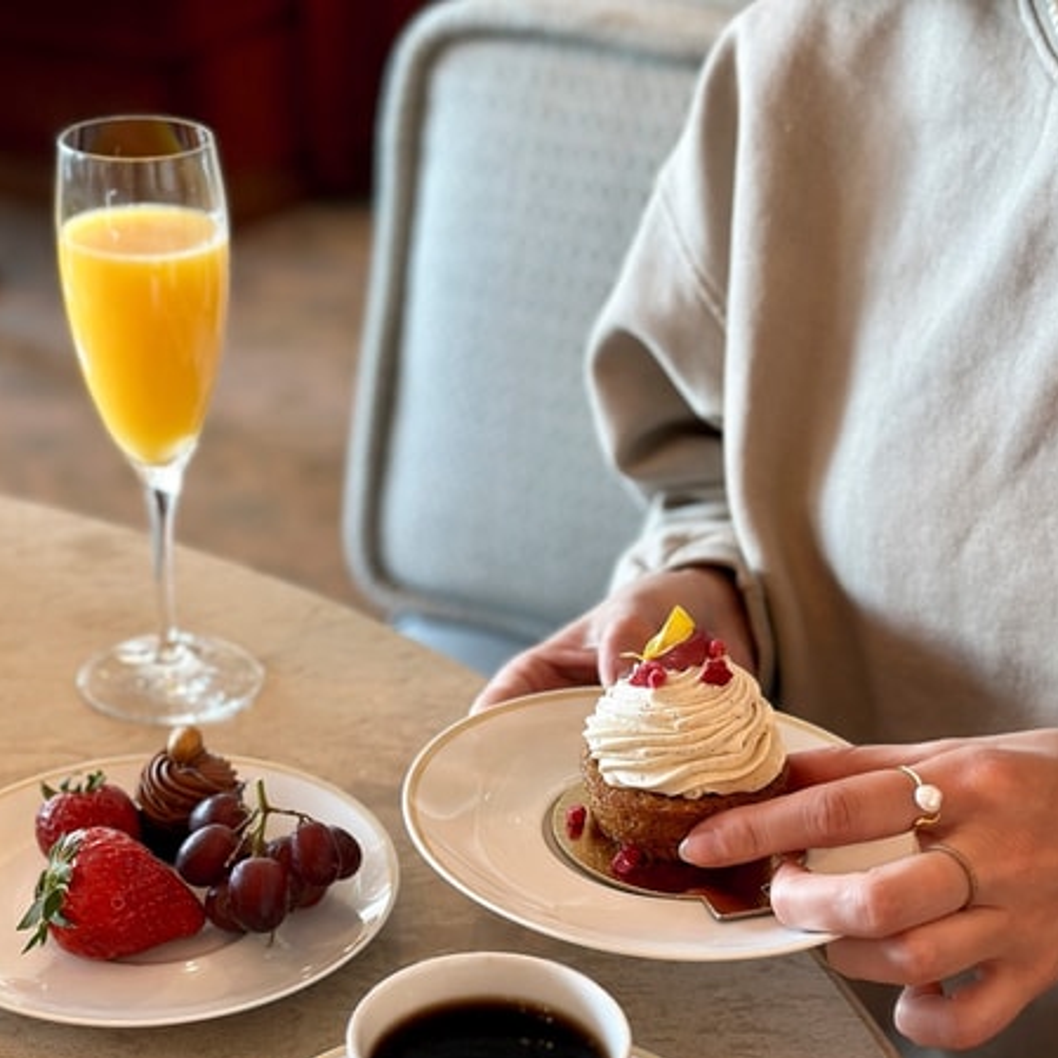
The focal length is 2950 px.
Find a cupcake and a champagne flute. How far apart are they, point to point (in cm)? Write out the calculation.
Cupcake: at (677, 743), depth ≈ 90.4 cm
Champagne flute: at (149, 371), depth ≈ 109.0 cm
Difference in the image plane ≈ 22.9 cm
Depth difference = 109.0 - 90.4 = 18.6 cm
Distance = √(difference in the image plane² + depth difference²) = √(22.9² + 18.6²) = 29.5 cm
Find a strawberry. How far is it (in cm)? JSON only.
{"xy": [109, 896], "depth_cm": 84.8}
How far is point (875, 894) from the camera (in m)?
0.819
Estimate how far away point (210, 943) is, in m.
0.870
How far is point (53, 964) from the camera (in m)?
0.860
